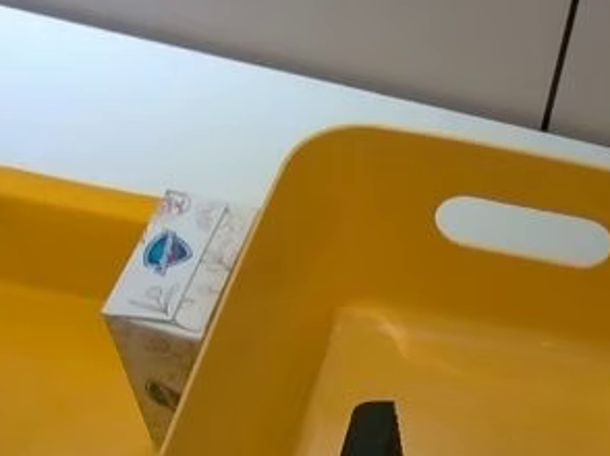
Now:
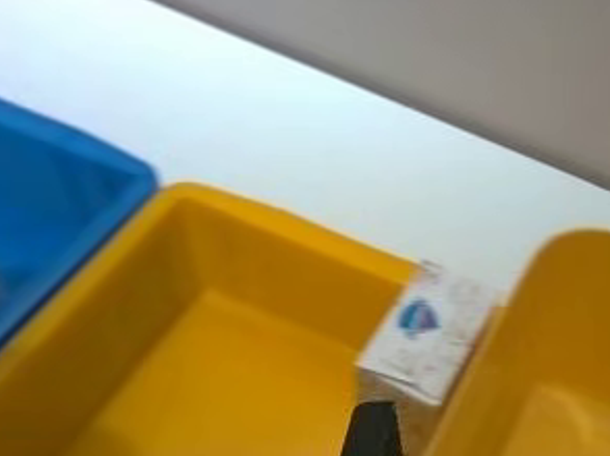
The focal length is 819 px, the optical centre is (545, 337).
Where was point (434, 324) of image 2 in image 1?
[185, 254]
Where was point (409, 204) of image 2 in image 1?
[177, 143]
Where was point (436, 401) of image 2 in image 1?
[197, 333]
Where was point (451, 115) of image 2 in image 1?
[209, 41]
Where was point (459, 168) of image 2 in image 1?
[228, 97]
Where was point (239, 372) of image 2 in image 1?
[7, 353]
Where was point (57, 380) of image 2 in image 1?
out of view
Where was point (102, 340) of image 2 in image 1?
out of view
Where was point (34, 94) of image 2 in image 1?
out of view
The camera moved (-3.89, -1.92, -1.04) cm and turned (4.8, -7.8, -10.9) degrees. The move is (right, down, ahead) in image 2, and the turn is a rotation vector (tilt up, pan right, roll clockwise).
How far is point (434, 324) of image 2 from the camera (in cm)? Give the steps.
Same point in image 1: (185, 254)
Lens distortion: small
Without the rotation = (185, 254) rotated by (-4.8, 7.8, 10.9) degrees = (327, 272)
Parallax in x = 327 - 434 = -107 px
Pixels from centre = 327 - 545 = -218 px
Depth = (focal length · move right - pixels from centre · move ahead) / parallax = (819 · (-3.89) - (-218) · (-1.04)) / (-107) = (-3185.91 - 226.72) / (-107) = -3412.63 / (-107) = 31.9 cm
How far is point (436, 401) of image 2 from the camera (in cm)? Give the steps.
Same point in image 1: (197, 333)
Lens distortion: small
Without the rotation = (197, 333) rotated by (-4.8, 7.8, 10.9) degrees = (322, 347)
Parallax in x = 322 - 436 = -114 px
Pixels from centre = 322 - 545 = -223 px
Depth = (focal length · move right - pixels from centre · move ahead) / parallax = (819 · (-3.89) - (-223) · (-1.04)) / (-114) = (-3185.91 - 231.92) / (-114) = -3417.83 / (-114) = 30.0 cm
